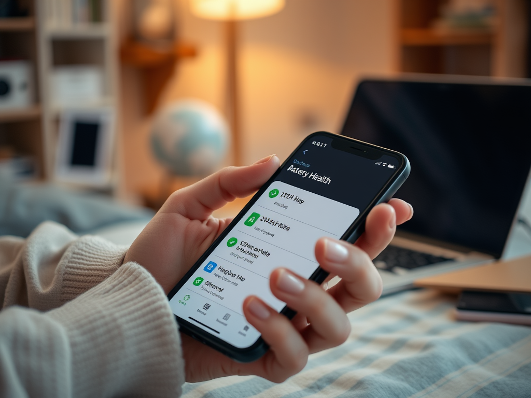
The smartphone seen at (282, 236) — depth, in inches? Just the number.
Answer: 16.7
